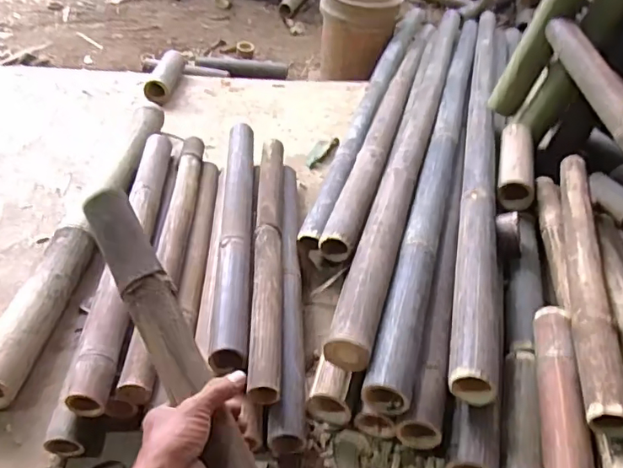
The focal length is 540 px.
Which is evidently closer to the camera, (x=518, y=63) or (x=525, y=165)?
(x=525, y=165)

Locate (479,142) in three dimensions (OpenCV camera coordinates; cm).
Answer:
(36.3, -19.7, 116.7)

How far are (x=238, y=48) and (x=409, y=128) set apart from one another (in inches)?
54.68

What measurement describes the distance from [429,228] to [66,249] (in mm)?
629

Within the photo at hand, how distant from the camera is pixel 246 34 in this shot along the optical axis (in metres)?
2.471

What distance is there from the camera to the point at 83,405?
2.292 feet

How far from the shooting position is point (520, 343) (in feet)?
2.706

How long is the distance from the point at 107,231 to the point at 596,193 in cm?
103.8

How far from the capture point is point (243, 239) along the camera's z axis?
0.950 m

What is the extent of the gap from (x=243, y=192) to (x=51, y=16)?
1.981 m

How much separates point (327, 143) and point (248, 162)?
30.7 centimetres

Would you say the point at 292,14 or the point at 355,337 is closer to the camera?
the point at 355,337

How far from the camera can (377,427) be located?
763 mm

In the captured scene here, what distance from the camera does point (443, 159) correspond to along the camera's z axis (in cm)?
109.5

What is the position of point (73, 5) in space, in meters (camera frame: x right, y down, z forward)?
(-1.126, -1.082, 2.552)

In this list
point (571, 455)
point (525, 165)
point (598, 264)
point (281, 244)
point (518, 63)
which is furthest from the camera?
point (518, 63)

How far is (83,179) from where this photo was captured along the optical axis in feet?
3.995

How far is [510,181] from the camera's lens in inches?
41.84

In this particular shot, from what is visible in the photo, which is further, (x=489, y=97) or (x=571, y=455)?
(x=489, y=97)

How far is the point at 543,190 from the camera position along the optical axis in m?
1.086

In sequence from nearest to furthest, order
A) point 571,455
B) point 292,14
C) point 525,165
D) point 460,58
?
point 571,455, point 525,165, point 460,58, point 292,14

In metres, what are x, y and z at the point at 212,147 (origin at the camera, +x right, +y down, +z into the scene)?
(-0.250, -0.218, 1.352)

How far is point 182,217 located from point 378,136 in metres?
0.523
